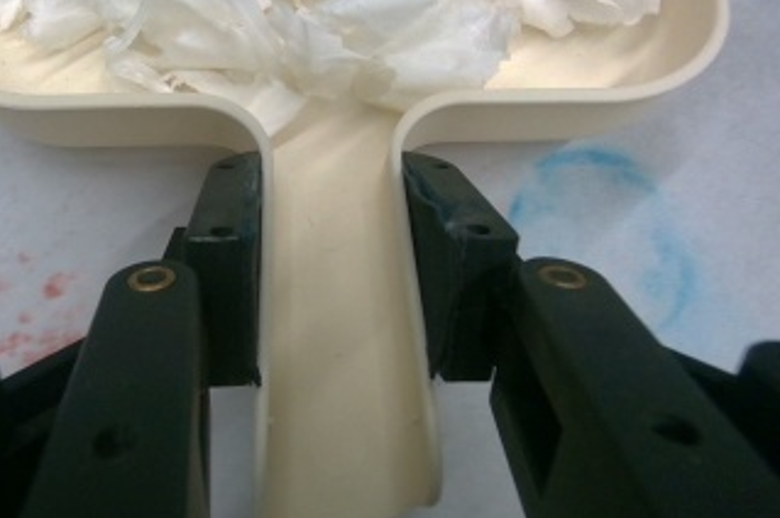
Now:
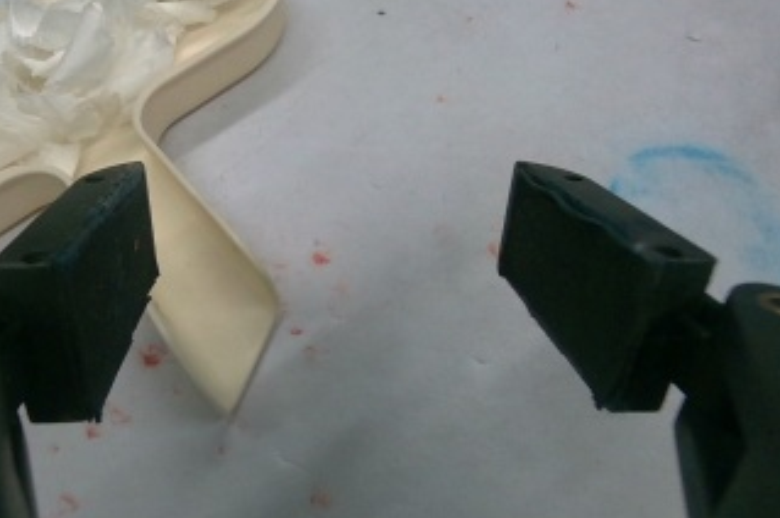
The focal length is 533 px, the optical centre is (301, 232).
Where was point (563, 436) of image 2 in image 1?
[451, 498]
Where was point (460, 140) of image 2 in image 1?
hidden
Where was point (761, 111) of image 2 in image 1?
[672, 103]
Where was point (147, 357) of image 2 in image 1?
out of view
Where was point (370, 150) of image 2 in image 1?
hidden
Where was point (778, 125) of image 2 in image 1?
[686, 121]
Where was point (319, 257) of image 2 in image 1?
hidden
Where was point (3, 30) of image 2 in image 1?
out of view
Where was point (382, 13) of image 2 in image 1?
out of view
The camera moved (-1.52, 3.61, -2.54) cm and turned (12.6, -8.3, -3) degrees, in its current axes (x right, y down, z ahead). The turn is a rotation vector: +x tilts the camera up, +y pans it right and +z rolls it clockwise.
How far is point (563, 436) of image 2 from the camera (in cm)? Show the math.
Same point in image 1: (451, 498)
Lens distortion: small
Without the rotation = (451, 498) rotated by (-12.6, 8.3, 3) degrees = (550, 700)
Parallax in y = 700 - 436 = 264 px
Pixels from centre = 700 - 232 = 468 px
Depth = (focal length · move down - pixels from centre · move ahead) / parallax = (533 · 3.61 - 468 · (-2.54)) / 264 = (1924.13 - (-1188.72)) / 264 = 3112.85 / 264 = 11.8 cm
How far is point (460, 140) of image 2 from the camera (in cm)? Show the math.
Same point in image 1: hidden, so can't triangulate
Depth ≈ 15.8 cm
